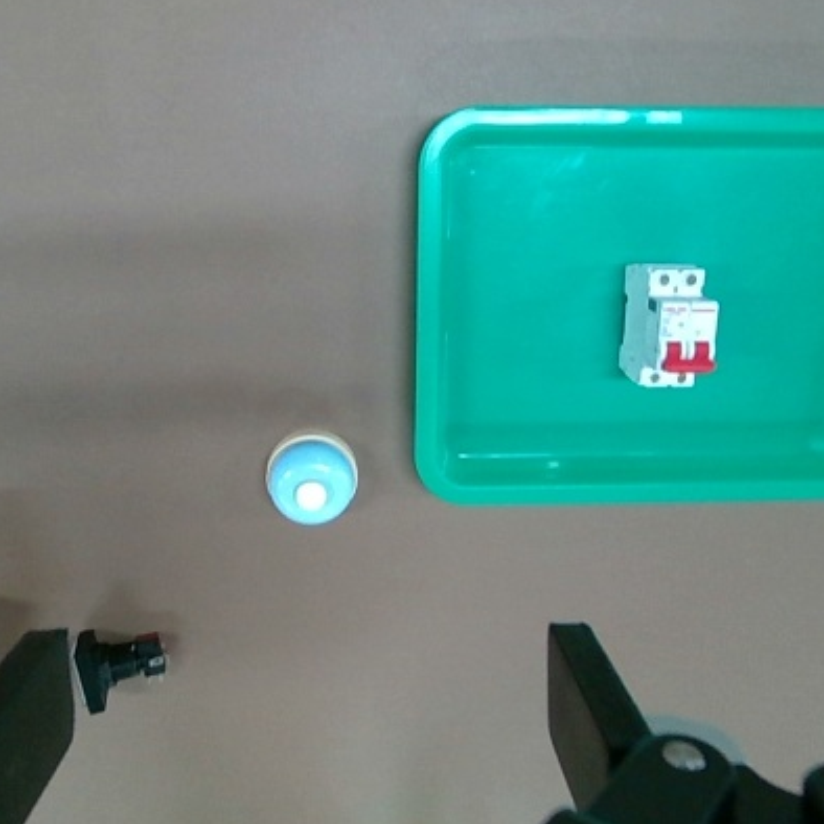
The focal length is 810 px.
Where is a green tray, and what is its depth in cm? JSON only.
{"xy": [802, 208], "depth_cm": 54.0}
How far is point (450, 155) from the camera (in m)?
0.513
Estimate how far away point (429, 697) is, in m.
0.625
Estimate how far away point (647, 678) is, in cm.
62.6
